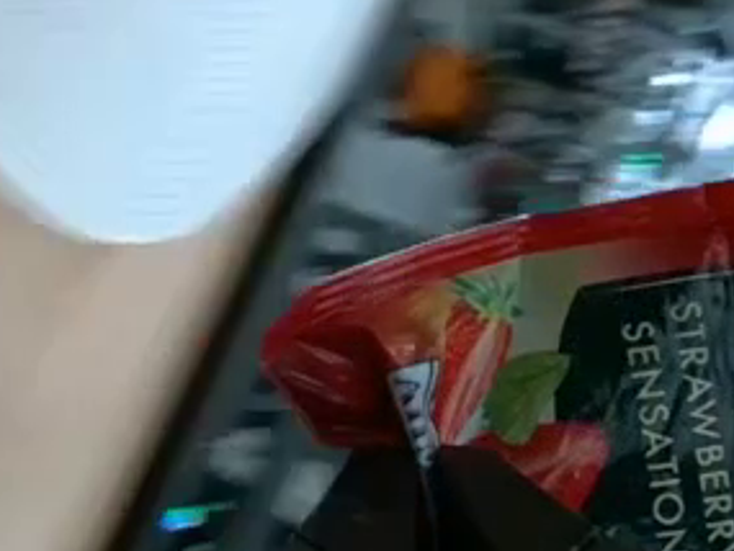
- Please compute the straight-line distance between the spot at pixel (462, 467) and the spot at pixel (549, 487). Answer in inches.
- 0.8 inches
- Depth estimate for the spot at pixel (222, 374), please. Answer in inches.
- 14.1 inches
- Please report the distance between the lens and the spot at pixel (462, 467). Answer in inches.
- 3.6 inches
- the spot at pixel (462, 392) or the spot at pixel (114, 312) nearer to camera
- the spot at pixel (462, 392)
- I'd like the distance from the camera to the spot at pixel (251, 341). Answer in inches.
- 14.5 inches
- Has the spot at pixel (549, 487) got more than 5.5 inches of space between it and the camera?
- no
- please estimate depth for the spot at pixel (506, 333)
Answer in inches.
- 4.2 inches
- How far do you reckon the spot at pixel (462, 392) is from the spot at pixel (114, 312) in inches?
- 7.5 inches
